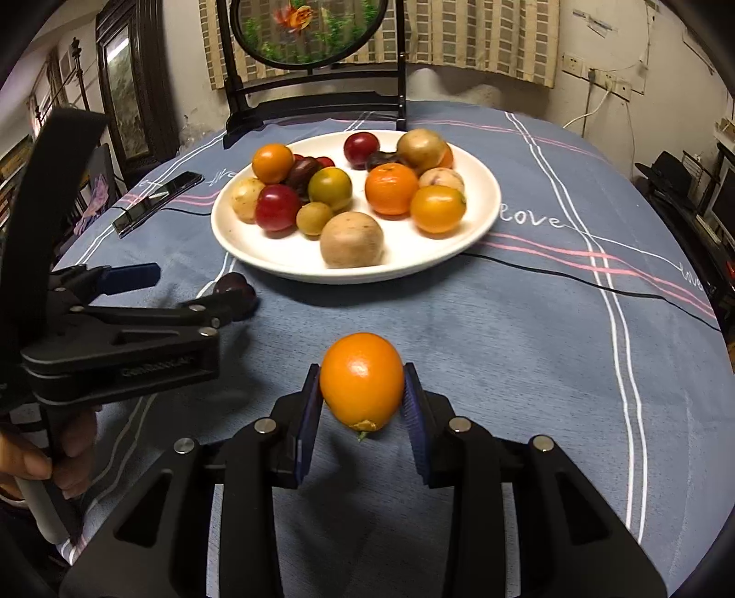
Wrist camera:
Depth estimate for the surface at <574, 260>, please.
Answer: 183 millimetres
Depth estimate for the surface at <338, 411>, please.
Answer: 99 millimetres
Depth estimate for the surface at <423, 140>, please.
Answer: 215 millimetres
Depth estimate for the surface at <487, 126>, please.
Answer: 396 millimetres
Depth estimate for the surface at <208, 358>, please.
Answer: 94 millimetres
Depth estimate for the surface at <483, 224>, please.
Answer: 173 millimetres
